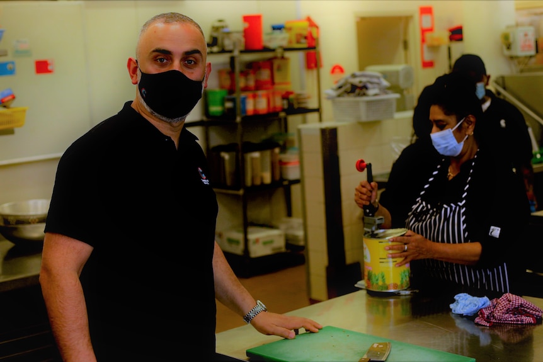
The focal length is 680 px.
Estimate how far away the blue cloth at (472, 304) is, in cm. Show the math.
Edges: (453, 297), (490, 303)
Real size: about 11.0 cm
Size in pixels = sqrt((490 - 453)^2 + (303 - 297)^2) = 37 px
Distance = focal length * real size / size in pixels = 680 * 11.0 / 37 = 202.2 cm
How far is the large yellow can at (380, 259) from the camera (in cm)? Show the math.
Edges: (386, 229), (386, 292)
Real size: about 19.7 cm
Size in pixels = 292 - 229 = 63 px
Distance = focal length * real size / size in pixels = 680 * 19.7 / 63 = 212.6 cm
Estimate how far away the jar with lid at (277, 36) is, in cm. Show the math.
Edges: (275, 24), (275, 48)
Real size: about 22.2 cm
Size in pixels = 48 - 24 = 24 px
Distance = focal length * real size / size in pixels = 680 * 22.2 / 24 = 629.0 cm
